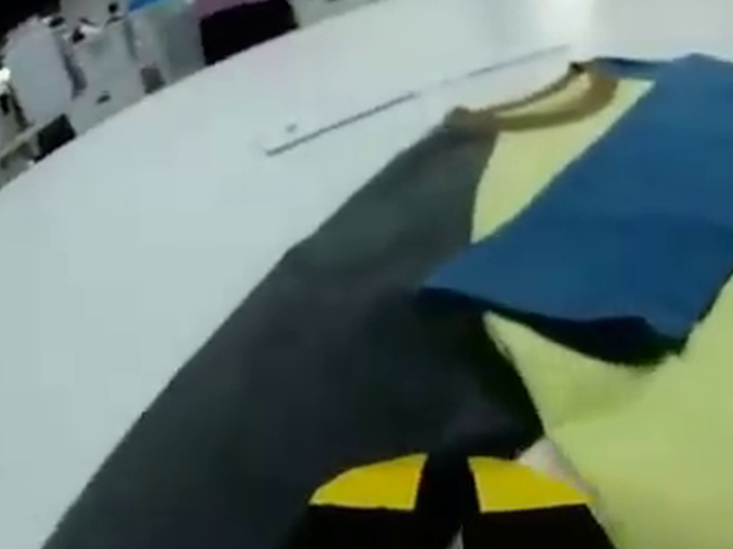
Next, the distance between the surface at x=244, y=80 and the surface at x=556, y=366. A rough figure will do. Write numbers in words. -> Fifty-eight centimetres
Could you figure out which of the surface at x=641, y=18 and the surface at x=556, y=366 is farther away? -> The surface at x=641, y=18
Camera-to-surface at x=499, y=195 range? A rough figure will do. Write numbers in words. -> Twenty-one centimetres
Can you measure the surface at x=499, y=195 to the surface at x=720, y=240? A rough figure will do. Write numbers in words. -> Ten centimetres
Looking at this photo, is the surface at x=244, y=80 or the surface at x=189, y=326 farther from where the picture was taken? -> The surface at x=244, y=80
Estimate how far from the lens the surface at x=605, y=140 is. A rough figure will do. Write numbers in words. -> Twenty-two centimetres
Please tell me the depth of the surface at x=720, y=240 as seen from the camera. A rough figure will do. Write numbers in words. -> Fourteen centimetres
